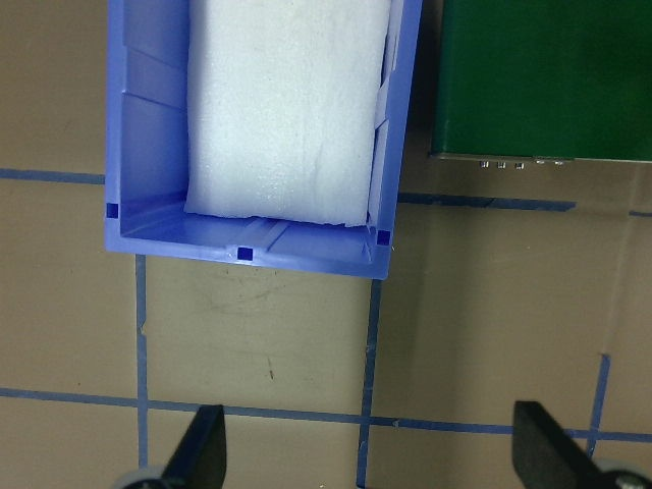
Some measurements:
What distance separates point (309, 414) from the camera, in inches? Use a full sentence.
From where the picture was taken, point (309, 414) is about 19.8 inches away.
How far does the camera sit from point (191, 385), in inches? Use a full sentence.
From the viewpoint of this photo, point (191, 385) is 19.8 inches away.
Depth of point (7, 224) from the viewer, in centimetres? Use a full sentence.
From the viewpoint of this photo, point (7, 224) is 47.6 centimetres away.
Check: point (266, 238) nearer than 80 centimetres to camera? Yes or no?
Yes.
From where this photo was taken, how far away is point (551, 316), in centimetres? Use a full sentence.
Point (551, 316) lies at roughly 47.4 centimetres from the camera.
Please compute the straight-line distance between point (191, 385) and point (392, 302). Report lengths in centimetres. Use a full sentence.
The distance separating point (191, 385) and point (392, 302) is roughly 23.1 centimetres.
